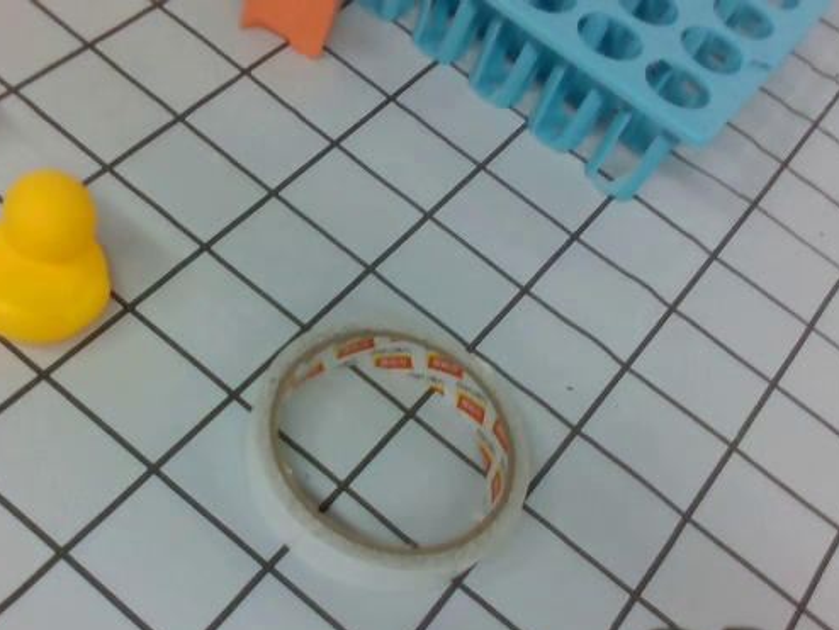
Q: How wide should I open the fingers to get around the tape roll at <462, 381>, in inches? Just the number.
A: 3.7
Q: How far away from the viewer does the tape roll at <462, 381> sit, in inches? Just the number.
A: 14.0
